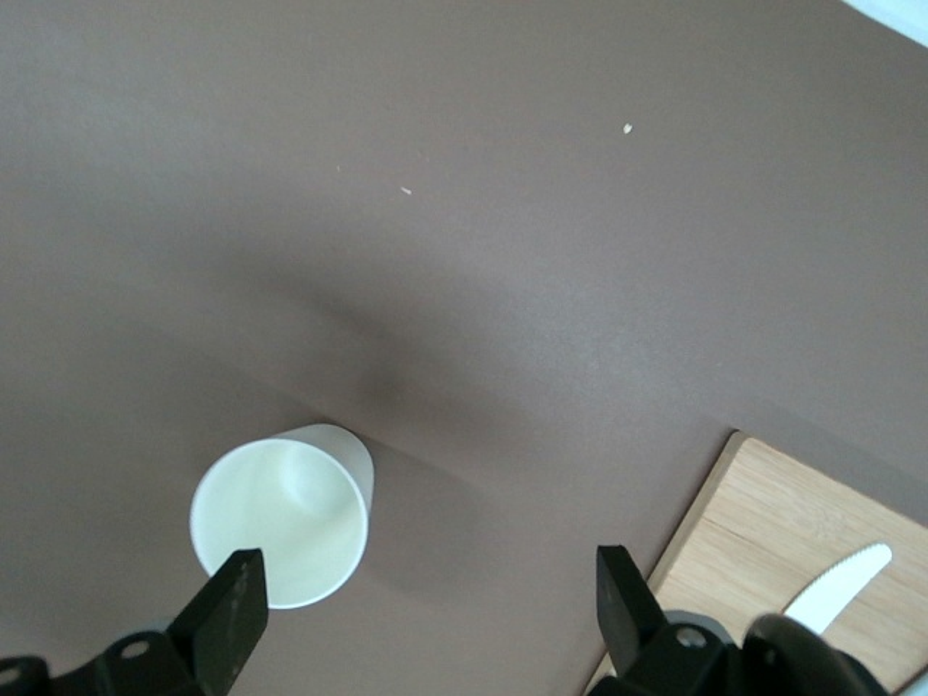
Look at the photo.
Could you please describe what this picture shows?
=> A white cup stands on a plain grey-brown surface near a light wooden board with a white serrated blade on it, with black gripper fingers at the bottom edge.
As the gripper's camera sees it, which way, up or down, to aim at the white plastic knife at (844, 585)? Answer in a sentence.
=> Per the wrist feed, pointing the jaws at the white plastic knife at (844, 585) needs a move down.
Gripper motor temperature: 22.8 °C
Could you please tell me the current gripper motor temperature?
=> It is 22.8 °C.
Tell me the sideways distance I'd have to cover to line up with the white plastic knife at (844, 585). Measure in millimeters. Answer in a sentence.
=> In the left-right direction, the white plastic knife at (844, 585) is displaced from the claw by 217 millimetres right.
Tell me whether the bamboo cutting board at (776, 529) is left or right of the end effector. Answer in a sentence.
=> Measured against the claw, the bamboo cutting board at (776, 529) lies right.
